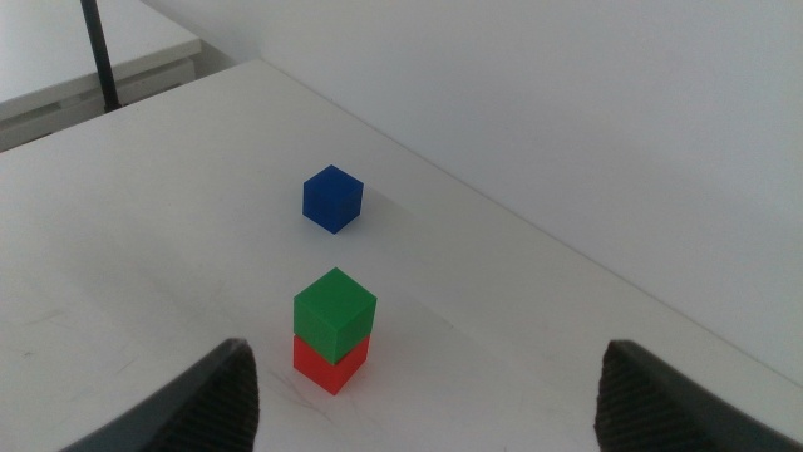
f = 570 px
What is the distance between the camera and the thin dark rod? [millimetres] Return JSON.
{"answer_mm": 782}

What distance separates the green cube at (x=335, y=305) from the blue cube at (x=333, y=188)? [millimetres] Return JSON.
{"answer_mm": 207}

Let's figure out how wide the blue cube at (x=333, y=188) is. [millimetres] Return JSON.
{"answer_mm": 74}

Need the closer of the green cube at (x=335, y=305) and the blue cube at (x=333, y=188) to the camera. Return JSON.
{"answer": "green cube"}

